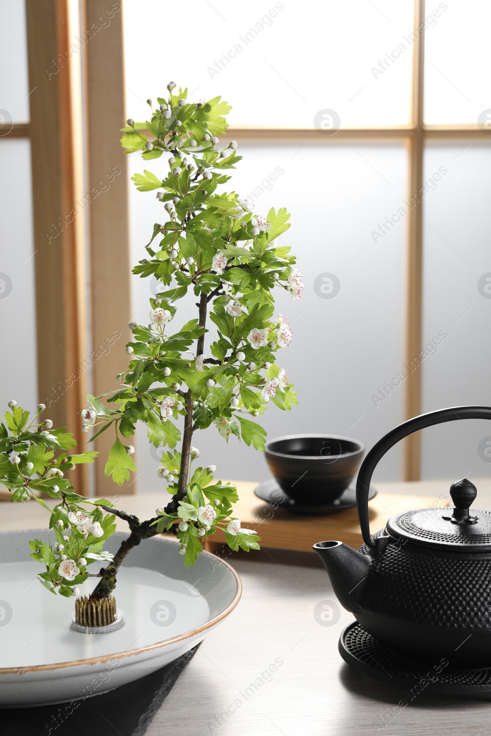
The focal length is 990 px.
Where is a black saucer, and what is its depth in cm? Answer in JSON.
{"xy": [295, 508], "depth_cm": 96.1}
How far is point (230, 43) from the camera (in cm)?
124.9
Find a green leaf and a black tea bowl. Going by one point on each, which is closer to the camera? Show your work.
Green leaf: pixel (119, 464), depth ≈ 66.8 cm
Black tea bowl: pixel (314, 466), depth ≈ 92.3 cm
Comparison: 66.8 < 92.3
Answer: green leaf
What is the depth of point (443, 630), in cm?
66.1
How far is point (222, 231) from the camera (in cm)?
66.9
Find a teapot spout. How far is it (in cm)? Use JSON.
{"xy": [344, 571], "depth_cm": 70.3}
